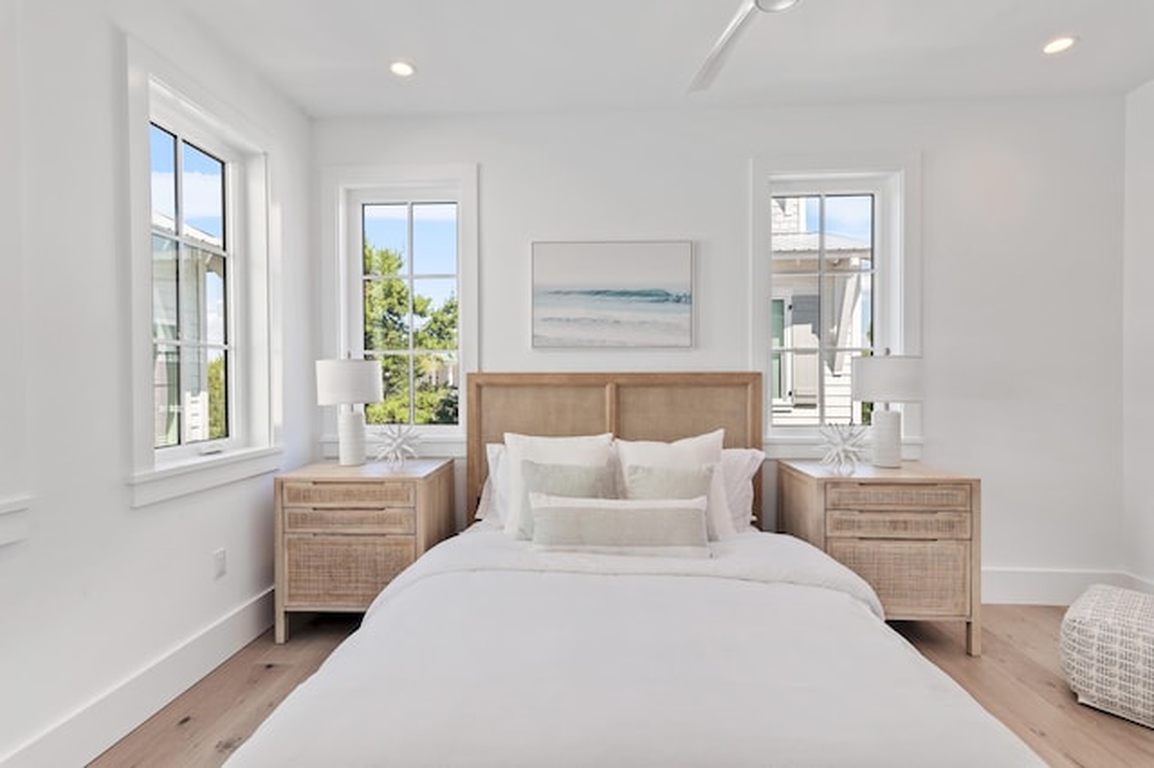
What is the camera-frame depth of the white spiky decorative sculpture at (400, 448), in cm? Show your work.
Edge pixels: (395, 423), (395, 468)
Physical span parallel to the image plane ≈ 22.7 cm
Span in pixels = 468 − 423 = 45 px
Focal length ≈ 590 px
Depth = focal length × physical span ÷ span in pixels = 590 × 22.7 ÷ 45 = 297.6 cm
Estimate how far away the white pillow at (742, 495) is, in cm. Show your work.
Edge pixels: (741, 448), (741, 532)
Physical span parallel to the image plane ≈ 39.4 cm
Span in pixels = 532 − 448 = 84 px
Depth = focal length × physical span ÷ span in pixels = 590 × 39.4 ÷ 84 = 276.7 cm
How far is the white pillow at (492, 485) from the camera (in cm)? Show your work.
Edge pixels: (501, 443), (488, 522)
Physical span parallel to the image plane ≈ 38.6 cm
Span in pixels = √((501 − 488)² + (522 − 443)²) = 80 px
Depth = focal length × physical span ÷ span in pixels = 590 × 38.6 ÷ 80 = 284.7 cm
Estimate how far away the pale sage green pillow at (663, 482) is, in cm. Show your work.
Edge pixels: (623, 482), (710, 482)
Physical span parallel to the image plane ≈ 35.6 cm
Span in pixels = 710 − 623 = 87 px
Depth = focal length × physical span ÷ span in pixels = 590 × 35.6 ÷ 87 = 241.4 cm
